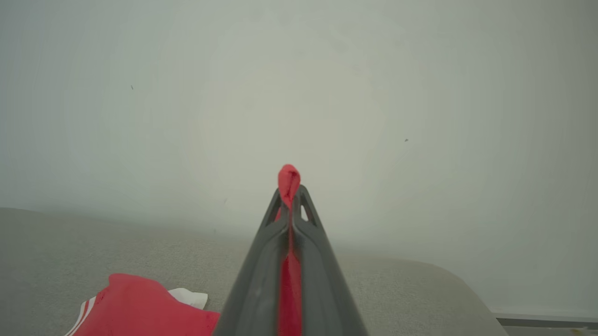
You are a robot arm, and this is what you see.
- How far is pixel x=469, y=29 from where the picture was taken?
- 38.8cm
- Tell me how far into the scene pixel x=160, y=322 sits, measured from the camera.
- 23.8cm
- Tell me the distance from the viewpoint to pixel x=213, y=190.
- 53.9cm
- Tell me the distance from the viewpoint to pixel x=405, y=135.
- 46.3cm
